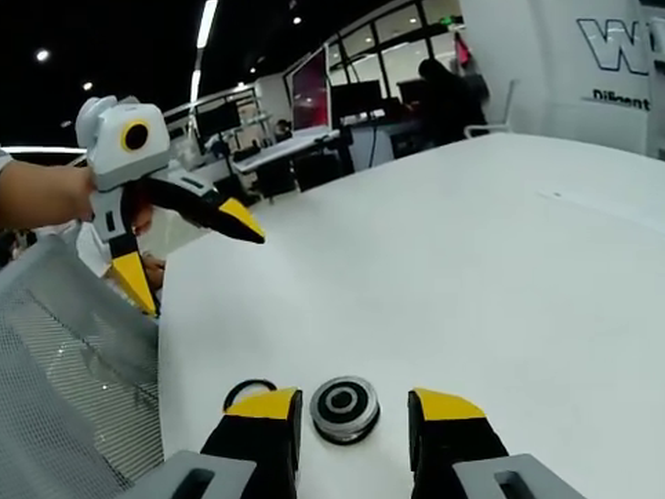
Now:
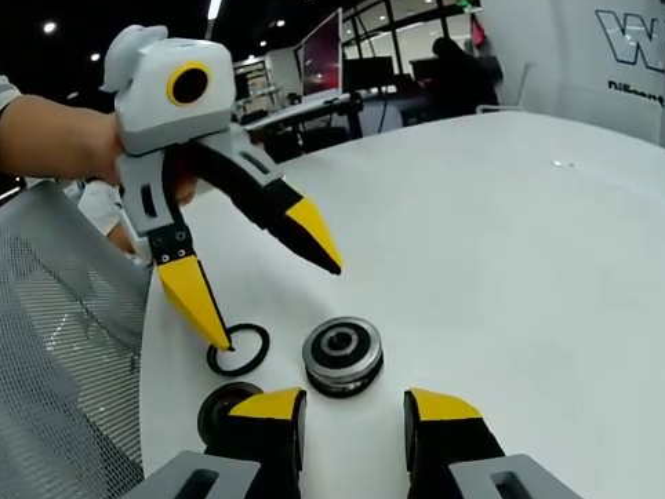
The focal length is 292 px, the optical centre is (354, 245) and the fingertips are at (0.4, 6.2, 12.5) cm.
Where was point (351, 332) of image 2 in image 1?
[351, 392]
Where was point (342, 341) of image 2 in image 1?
[344, 399]
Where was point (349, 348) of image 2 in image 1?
[350, 406]
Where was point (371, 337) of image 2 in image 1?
[369, 394]
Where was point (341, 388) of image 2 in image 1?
[344, 437]
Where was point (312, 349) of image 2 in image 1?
[318, 406]
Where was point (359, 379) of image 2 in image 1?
[360, 430]
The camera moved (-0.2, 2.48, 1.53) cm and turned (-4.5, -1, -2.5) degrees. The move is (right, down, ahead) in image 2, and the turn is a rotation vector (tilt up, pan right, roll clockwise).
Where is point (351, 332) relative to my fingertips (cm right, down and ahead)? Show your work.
In image 1: (351, 392)
Lens distortion: too large to triangulate
Depth ~ 14.7 cm
Right of the camera ~ -0.2 cm
Down from the camera ~ 4.6 cm
From the fingertips = (right, down, depth) - fingertips = (-0.2, 4.6, 14.7) - (0.4, 6.2, 12.5) = (-0.6, -1.6, 2.2) cm
Between the fingers? no
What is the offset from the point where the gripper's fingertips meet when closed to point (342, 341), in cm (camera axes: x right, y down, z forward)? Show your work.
In image 1: (344, 399)
Lens distortion: too large to triangulate
Depth ~ 14.5 cm
Right of the camera ~ -0.6 cm
Down from the camera ~ 5.0 cm
From the fingertips = (right, down, depth) - fingertips = (-0.6, 5.0, 14.5) - (0.4, 6.2, 12.5) = (-1.0, -1.2, 2.0) cm
Between the fingers? no
